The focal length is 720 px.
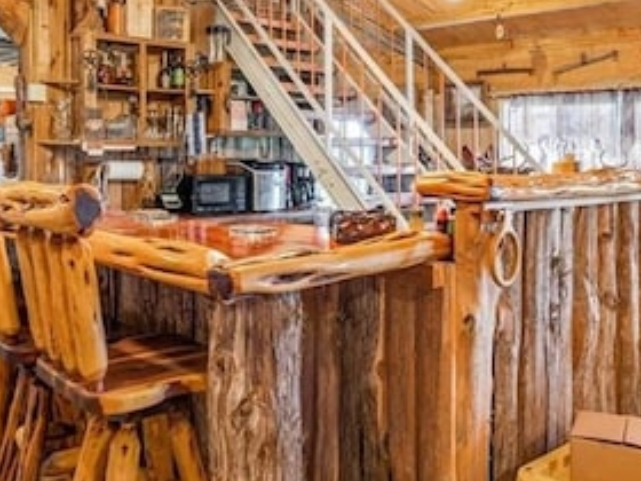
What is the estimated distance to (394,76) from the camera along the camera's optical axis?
33.6 ft

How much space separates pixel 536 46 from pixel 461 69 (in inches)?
51.1

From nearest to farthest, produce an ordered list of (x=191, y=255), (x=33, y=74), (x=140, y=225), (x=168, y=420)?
(x=191, y=255), (x=168, y=420), (x=140, y=225), (x=33, y=74)

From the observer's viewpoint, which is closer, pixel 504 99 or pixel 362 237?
pixel 362 237

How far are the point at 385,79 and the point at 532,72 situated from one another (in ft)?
15.7

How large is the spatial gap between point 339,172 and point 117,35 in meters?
2.18

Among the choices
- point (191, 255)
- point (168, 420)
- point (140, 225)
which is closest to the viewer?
point (191, 255)

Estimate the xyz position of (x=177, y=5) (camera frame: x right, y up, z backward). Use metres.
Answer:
(-1.31, 2.15, -6.40)

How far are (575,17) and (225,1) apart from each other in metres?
4.74

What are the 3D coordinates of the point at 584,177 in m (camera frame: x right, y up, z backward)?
(0.91, 0.22, -2.49)

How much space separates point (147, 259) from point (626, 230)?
1.84 meters

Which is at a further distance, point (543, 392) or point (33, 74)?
point (33, 74)

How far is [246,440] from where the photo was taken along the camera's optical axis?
5.90 ft

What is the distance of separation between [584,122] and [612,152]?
1.77ft

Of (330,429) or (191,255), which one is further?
(330,429)

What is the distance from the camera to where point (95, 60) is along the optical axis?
18.9ft

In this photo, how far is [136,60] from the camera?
607 cm

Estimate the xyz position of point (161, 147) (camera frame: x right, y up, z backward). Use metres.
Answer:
(-1.42, 0.84, -6.34)

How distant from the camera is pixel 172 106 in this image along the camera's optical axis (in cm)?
642

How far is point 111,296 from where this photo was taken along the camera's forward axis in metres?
3.11

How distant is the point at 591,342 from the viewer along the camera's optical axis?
2664 mm

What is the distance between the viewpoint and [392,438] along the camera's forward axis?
2312mm

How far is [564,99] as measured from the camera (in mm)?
9539
